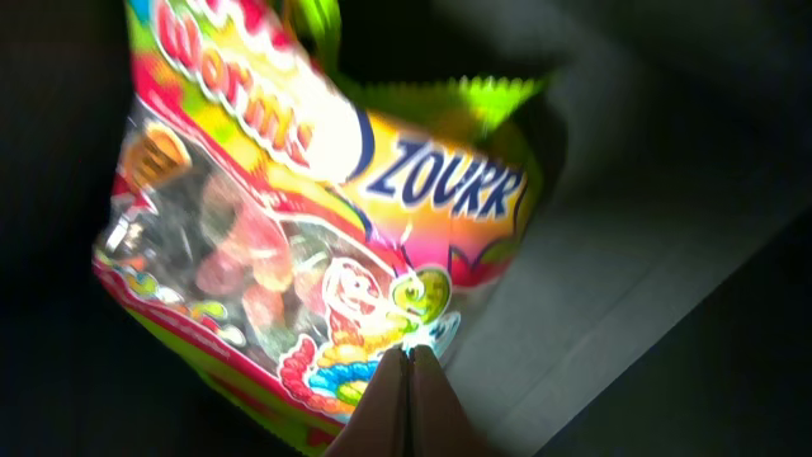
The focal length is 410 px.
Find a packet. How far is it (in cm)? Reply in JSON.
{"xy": [308, 241], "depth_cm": 10.2}
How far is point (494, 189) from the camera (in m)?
0.096
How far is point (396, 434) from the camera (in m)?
0.059
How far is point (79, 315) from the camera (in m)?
0.152
